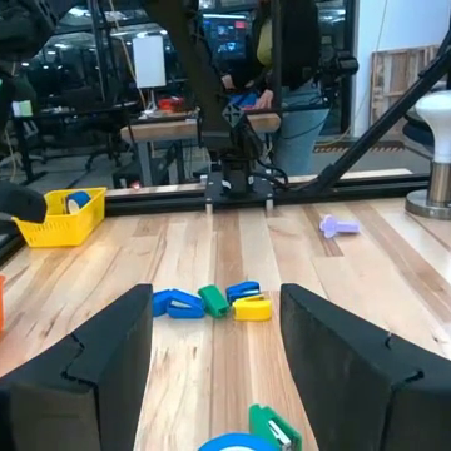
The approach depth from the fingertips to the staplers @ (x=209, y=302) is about 0.27 m.
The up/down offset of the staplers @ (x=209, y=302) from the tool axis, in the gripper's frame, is 0.16 m down.
